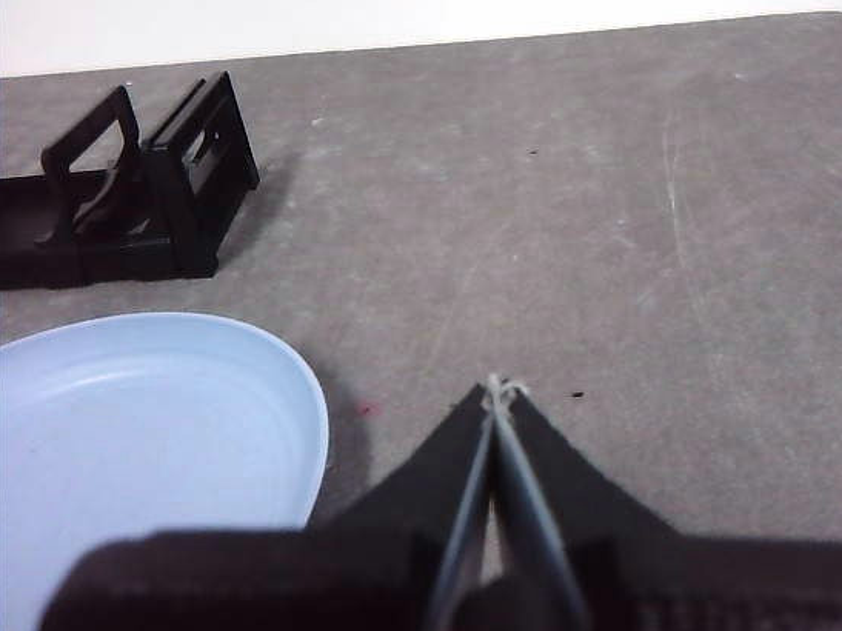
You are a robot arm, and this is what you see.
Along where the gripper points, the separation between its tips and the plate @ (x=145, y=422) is 0.134 m.
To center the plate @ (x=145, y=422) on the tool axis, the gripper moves 0.149 m to the left and 0.095 m down.
